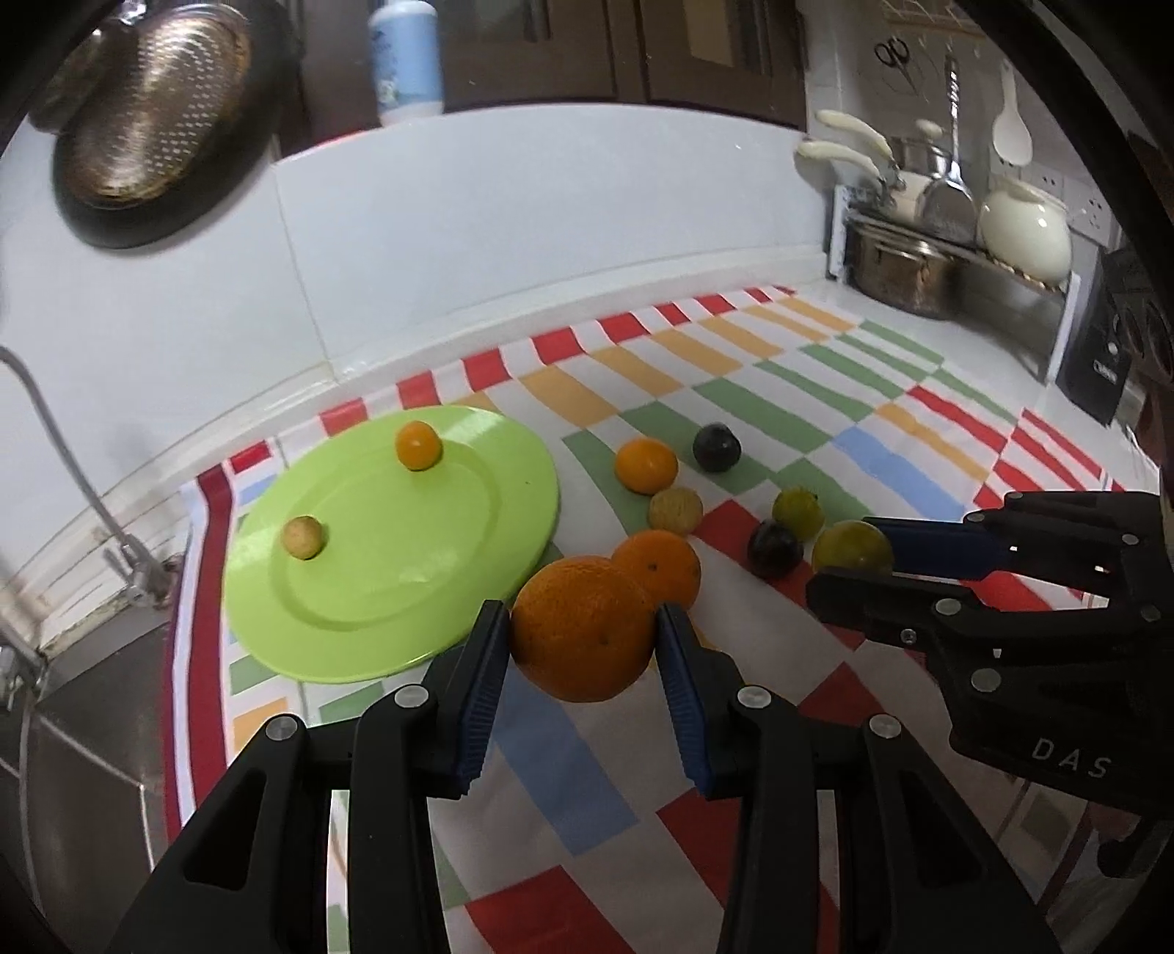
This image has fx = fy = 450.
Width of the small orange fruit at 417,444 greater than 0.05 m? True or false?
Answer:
False
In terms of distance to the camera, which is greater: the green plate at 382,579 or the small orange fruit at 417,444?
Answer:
The small orange fruit
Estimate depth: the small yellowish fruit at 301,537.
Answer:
About 22.6 cm
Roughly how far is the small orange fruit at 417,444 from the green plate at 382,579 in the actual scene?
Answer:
About 9.5 cm
